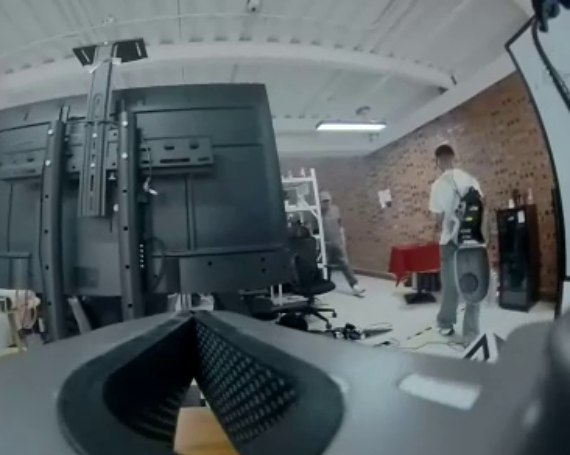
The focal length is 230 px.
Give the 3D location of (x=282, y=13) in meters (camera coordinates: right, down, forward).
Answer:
(0.126, -1.756, 1.566)

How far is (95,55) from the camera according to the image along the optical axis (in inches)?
17.04

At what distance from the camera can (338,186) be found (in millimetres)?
4830

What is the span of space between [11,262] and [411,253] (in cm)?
397.8

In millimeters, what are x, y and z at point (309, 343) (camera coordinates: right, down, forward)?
(11, 43, 88)

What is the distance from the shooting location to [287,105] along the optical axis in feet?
10.463

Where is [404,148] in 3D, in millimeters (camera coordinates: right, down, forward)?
(2057, -1244, 3935)

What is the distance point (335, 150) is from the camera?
425.4 cm

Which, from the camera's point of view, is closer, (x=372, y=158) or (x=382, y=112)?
(x=382, y=112)

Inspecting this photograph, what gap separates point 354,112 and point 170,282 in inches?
158.53

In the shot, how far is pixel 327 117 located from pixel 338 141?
0.546 metres

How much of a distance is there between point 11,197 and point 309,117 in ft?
12.840

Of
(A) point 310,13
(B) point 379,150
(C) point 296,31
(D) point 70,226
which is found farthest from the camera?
(B) point 379,150

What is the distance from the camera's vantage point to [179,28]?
142.4 centimetres

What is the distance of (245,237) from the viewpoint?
645 mm

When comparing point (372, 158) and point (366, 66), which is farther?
point (372, 158)

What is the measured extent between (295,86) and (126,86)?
203.3 cm

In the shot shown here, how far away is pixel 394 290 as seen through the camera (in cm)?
366.1

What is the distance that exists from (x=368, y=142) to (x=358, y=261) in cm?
221.3

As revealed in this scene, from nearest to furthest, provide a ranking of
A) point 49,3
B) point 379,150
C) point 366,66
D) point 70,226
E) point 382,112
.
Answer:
point 70,226 < point 49,3 < point 366,66 < point 382,112 < point 379,150

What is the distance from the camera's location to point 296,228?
10.757 ft

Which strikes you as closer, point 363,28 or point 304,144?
point 363,28

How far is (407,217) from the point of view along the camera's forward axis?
3967 millimetres
